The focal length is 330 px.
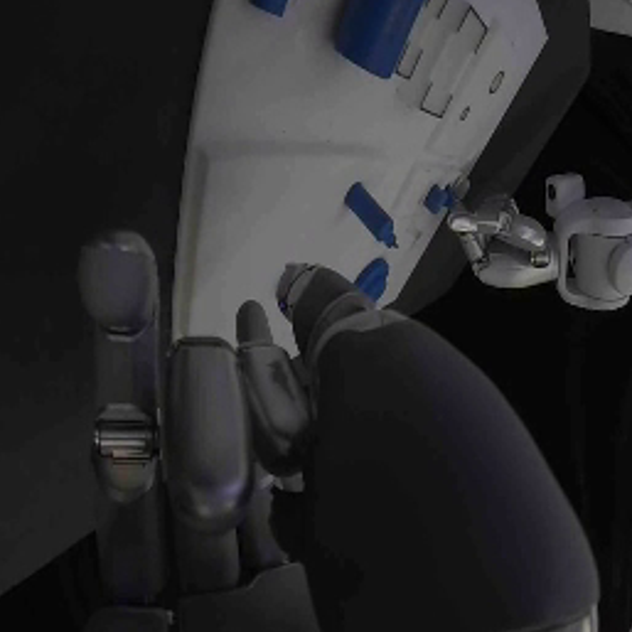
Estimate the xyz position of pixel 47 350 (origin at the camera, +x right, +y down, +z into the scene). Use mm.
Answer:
(-149, 11, 150)

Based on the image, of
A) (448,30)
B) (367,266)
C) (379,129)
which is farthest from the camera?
(367,266)

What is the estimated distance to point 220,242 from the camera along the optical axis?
17.5 cm

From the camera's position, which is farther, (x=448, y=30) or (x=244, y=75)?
(x=448, y=30)

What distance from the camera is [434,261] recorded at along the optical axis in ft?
1.874

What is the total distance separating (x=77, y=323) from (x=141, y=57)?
11.5 centimetres

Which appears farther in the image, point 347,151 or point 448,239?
point 448,239

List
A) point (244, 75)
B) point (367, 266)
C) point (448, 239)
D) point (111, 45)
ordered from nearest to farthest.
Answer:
point (111, 45) → point (244, 75) → point (367, 266) → point (448, 239)

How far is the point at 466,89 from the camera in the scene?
25.1cm

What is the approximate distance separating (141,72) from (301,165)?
9.3 centimetres

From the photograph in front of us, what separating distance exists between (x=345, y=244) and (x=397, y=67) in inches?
4.90

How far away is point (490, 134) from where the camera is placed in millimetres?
360

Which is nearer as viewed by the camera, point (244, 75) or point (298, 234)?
point (244, 75)

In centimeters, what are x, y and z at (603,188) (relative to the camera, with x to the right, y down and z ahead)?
(99.6, -39.5, 86.4)

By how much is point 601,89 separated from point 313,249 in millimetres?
1394

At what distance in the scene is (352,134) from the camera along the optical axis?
8.25 inches

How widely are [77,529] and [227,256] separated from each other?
28.6 centimetres

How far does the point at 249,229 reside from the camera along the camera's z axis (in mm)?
185

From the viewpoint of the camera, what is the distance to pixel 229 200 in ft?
0.533

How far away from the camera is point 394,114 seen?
0.224 m

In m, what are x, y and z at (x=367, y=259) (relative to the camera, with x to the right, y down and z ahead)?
(0.056, -0.050, 0.356)

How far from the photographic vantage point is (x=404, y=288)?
54.3cm

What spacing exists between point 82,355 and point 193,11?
0.159 m
